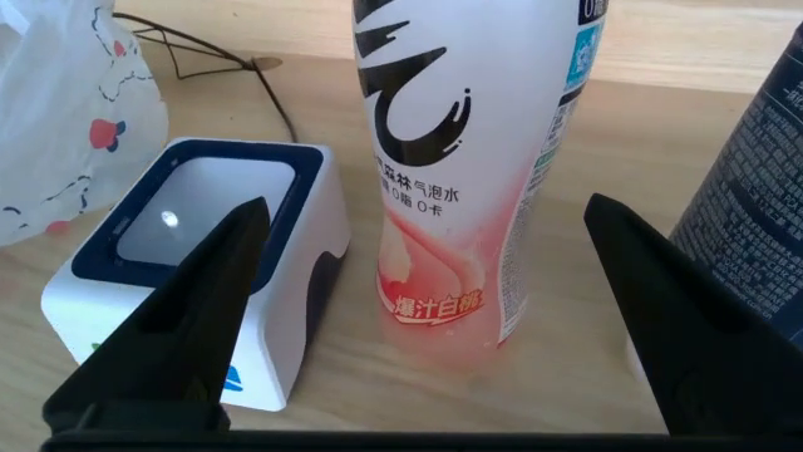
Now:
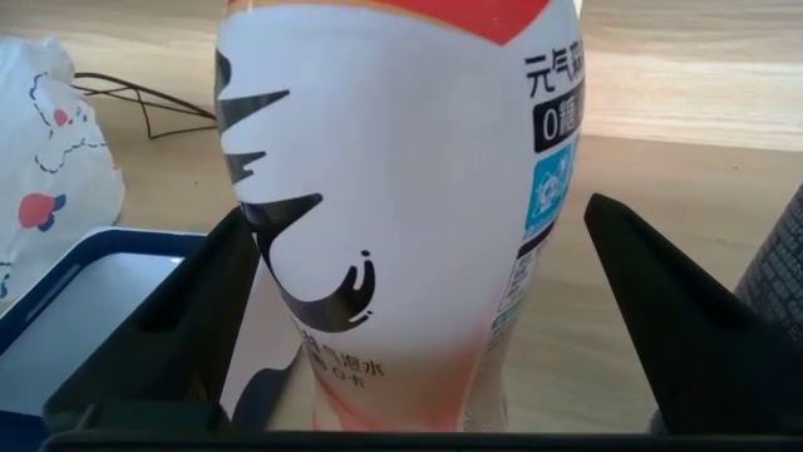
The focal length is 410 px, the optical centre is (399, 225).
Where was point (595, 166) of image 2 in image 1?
[603, 109]
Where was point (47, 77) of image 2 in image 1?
[103, 10]
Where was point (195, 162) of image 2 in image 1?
[226, 100]
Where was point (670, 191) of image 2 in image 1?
[669, 130]
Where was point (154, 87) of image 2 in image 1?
[179, 28]
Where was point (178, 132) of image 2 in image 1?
[205, 73]
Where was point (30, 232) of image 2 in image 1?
[100, 152]
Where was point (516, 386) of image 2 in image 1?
[529, 277]
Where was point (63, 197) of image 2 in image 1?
[123, 124]
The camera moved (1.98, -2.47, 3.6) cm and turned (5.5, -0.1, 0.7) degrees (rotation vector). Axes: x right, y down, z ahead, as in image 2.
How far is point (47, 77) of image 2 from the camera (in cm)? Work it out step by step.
Match in image 1: (103, 10)
Lens distortion: small
Corrected for the turn = (103, 10) rotated by (-5.5, 0.1, -0.7) degrees = (115, 62)
Shift in x = 115 - 47 = 68 px
Pixels from centre = 115 - 399 = -284 px
Depth = (focal length × move right - pixels from centre × move ahead) / shift = (410 × 1.98 - (-284) × 3.6) / 68 = (811.8 - (-1022.4)) / 68 = 1834.2 / 68 = 27.0 cm
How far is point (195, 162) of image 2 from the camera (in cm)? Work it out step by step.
Match in image 1: (226, 100)
Lens distortion: small
Corrected for the turn = (226, 100) rotated by (-5.5, 0.1, -0.7) degrees = (230, 144)
Shift in x = 230 - 195 = 35 px
Pixels from centre = 230 - 399 = -169 px
Depth = (focal length × move right - pixels from centre × move ahead) / shift = (410 × 1.98 - (-169) × 3.6) / 35 = (811.8 - (-608.4)) / 35 = 1420.2 / 35 = 40.6 cm
